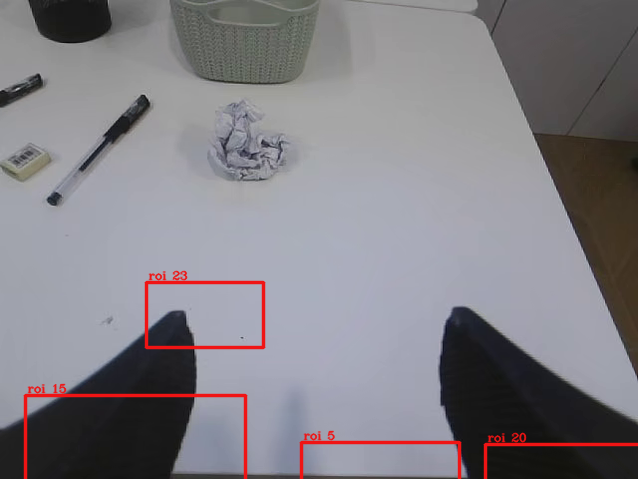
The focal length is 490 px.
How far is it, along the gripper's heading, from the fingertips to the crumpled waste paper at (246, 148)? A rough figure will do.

32cm

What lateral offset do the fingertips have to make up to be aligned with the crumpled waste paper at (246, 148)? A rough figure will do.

left 5cm

